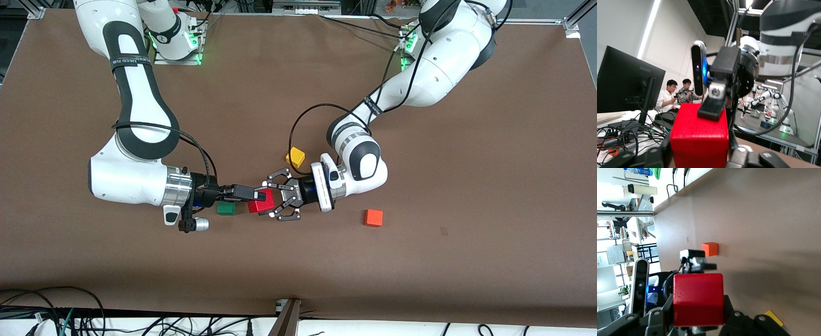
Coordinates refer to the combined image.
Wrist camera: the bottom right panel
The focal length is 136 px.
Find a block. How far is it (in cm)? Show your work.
Pixel: (698, 299)
Edge pixels: (698, 274), (699, 326)
Apparent size = sqrt((699 - 698)**2 + (326 - 274)**2) = 52 px
True size ~ 5.2 cm
Depth = focal length * true size / apparent size = 136 * 5.2 / 52 = 13.6 cm
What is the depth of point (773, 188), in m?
0.348
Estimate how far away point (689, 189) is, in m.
0.691
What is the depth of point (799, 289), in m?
0.336
